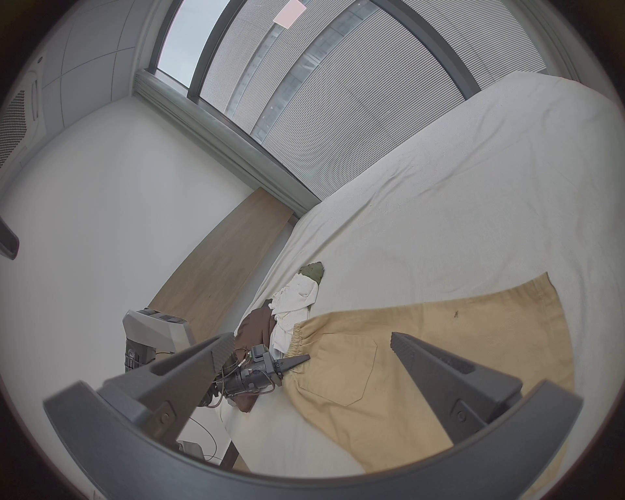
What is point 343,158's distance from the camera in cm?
114.0

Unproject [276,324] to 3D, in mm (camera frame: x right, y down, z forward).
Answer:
(-111, 227, 499)

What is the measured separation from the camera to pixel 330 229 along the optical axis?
76.3 centimetres

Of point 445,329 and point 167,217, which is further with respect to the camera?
point 167,217

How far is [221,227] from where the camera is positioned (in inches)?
42.77

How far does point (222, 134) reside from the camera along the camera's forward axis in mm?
1076

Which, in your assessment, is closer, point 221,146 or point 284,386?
point 284,386

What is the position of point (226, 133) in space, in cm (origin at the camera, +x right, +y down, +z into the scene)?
(-66.9, -92.6, 107.5)

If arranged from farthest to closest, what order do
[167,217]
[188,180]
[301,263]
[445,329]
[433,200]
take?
1. [188,180]
2. [167,217]
3. [301,263]
4. [433,200]
5. [445,329]

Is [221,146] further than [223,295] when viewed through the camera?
Yes

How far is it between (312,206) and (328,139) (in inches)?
21.89

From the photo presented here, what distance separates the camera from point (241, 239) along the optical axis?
1.14m

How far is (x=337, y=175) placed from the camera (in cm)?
125.3

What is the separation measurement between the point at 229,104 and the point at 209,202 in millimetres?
870

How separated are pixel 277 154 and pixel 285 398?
152.1 centimetres

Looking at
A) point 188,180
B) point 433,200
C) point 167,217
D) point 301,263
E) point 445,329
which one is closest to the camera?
point 445,329

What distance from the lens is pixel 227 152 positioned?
1.18 m

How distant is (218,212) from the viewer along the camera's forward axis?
1174mm

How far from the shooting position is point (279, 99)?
95.7 centimetres

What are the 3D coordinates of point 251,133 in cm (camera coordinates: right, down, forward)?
(-51.0, -99.7, 121.1)

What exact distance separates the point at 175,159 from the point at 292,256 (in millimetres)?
1301

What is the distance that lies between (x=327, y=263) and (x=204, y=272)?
2.573 ft

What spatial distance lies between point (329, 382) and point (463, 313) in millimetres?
231
